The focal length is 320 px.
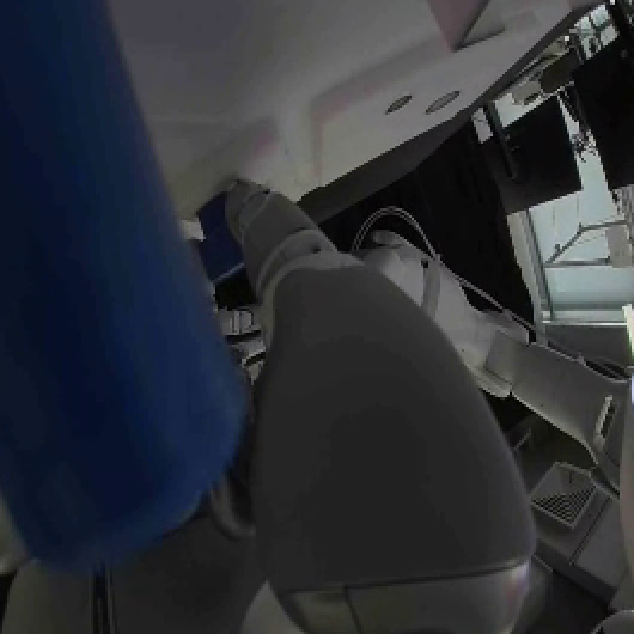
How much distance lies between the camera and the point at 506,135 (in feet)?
4.125

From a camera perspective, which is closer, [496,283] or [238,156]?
[238,156]

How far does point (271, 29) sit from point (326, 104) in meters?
0.054

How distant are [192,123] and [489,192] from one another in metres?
1.543

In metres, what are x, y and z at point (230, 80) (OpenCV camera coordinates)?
(-0.021, -0.049, 0.071)

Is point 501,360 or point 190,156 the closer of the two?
point 190,156

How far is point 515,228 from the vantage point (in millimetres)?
2561

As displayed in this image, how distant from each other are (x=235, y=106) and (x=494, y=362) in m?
0.547

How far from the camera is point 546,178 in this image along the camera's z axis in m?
1.127

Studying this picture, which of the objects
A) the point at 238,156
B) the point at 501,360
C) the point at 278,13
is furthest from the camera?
the point at 501,360

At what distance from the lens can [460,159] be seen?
131.1 centimetres

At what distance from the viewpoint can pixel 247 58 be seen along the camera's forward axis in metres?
0.067

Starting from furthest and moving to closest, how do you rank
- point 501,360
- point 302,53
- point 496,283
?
point 496,283, point 501,360, point 302,53

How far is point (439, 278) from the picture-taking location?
418mm

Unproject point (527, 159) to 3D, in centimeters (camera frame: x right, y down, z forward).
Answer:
(92.9, -53.5, 118.9)

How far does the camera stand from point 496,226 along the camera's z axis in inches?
52.75

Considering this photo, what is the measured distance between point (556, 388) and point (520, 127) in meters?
1.161

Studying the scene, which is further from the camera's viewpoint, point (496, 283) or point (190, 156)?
point (496, 283)

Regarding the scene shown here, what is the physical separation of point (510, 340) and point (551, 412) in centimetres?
11.7

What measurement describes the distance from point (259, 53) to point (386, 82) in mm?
64

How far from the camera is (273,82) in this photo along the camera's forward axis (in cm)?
8.4

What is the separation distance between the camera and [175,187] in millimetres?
109

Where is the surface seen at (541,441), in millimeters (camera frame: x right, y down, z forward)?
(2146, 921, 2589)
